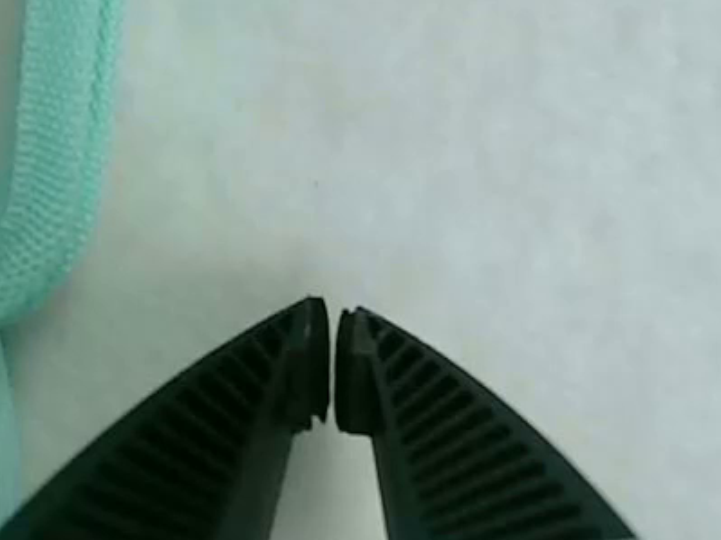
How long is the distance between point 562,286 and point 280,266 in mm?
50

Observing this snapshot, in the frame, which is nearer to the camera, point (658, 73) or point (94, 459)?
point (94, 459)

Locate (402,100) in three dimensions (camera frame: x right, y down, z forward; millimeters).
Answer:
(8, -31, 149)

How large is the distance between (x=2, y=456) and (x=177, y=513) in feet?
0.235

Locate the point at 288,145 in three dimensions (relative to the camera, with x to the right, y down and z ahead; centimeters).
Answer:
(-1.3, -2.3, 15.0)

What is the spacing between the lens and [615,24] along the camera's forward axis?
147 millimetres

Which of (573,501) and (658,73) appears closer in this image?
(573,501)

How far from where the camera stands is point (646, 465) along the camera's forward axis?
0.141 m

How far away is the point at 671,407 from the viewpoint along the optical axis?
0.142 meters

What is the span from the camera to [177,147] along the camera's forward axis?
0.151 metres

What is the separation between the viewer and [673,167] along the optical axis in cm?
14.4

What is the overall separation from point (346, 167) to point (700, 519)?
0.285 ft

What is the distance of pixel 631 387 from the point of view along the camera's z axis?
142mm

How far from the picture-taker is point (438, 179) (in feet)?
0.482

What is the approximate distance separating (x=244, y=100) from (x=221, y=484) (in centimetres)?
8.0

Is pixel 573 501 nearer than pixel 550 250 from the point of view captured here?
Yes

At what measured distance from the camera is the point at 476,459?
96 millimetres
